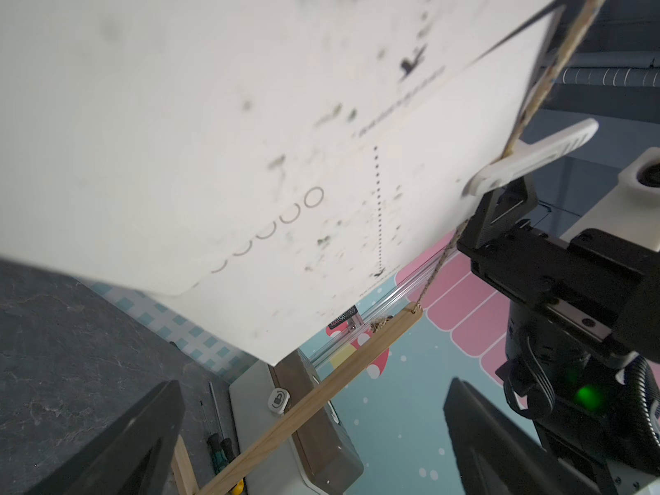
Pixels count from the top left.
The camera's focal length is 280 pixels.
[INFO] more distant: pixel (472, 77) or pixel (497, 284): pixel (497, 284)
[INFO] pixel (459, 463) depth from viewpoint: 91 mm
[INFO] pixel (301, 251) distance from lens: 94 mm
[INFO] pixel (406, 126) camera distance: 79 mm
[INFO] which nearer pixel (524, 301) vs pixel (137, 223): pixel (137, 223)
